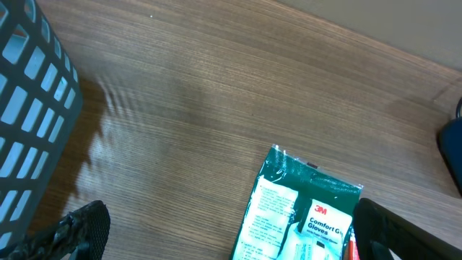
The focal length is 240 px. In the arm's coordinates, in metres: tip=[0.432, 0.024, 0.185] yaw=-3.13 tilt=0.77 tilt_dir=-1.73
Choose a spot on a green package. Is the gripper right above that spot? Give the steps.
Green package: pixel (296, 224)
Going straight down, the gripper lands at: (203, 206)
Gap right in the image ≈ 0.112 m
Gap up in the image ≈ -0.021 m
Image right, in the arm's axes = (cos(yaw), sin(yaw)) = (cos(-3.13), sin(-3.13)) = (-1.000, -0.012)
Image up, in the arm's axes = (-sin(yaw), cos(yaw)) = (0.012, -1.000)
Move = gap right × image right + gap up × image up = 0.112 × (-1.000, -0.012) + (-0.021) × (0.012, -1.000) = (-0.112, 0.020) m
New position = tip + move = (0.432, 0.024) + (-0.112, 0.020) = (0.320, 0.044) m
Length of the move = √((-0.112)² + 0.020²) = 0.114 m
Lined up (within 0.02 m)? 0.114 ≥ 0.02, so no
